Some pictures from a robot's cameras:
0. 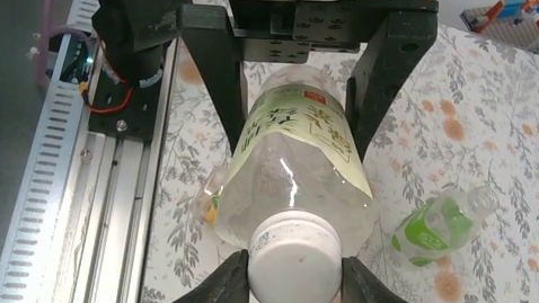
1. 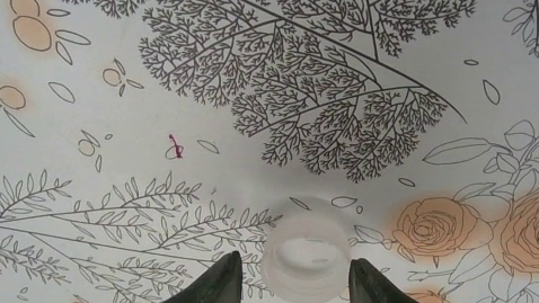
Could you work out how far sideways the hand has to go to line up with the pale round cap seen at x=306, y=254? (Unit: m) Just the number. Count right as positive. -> 0.004
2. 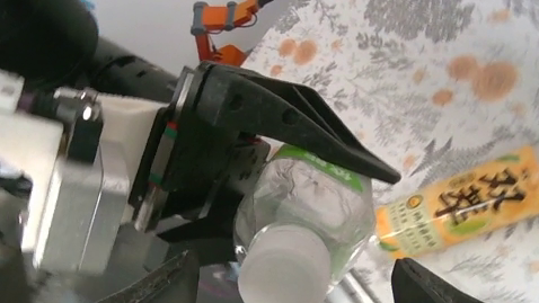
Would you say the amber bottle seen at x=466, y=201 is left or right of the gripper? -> right
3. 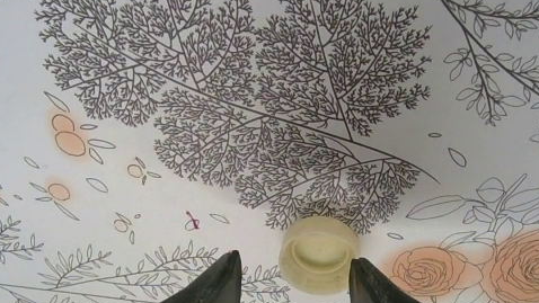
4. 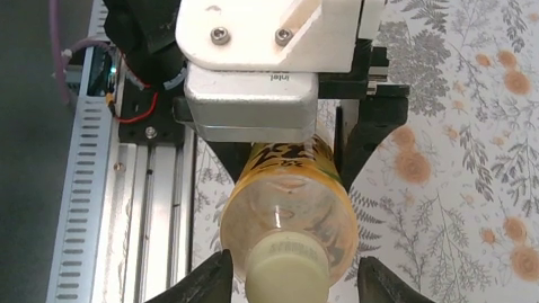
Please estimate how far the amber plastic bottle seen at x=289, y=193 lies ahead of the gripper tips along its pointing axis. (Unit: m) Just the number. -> 0.040
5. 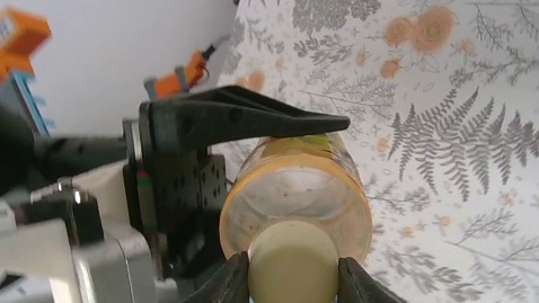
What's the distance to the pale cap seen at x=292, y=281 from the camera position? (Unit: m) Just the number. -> 0.137
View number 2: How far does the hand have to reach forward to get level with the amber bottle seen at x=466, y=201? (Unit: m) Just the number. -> 0.179
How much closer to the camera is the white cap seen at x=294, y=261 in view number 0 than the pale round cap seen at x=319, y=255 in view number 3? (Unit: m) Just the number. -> 0.031
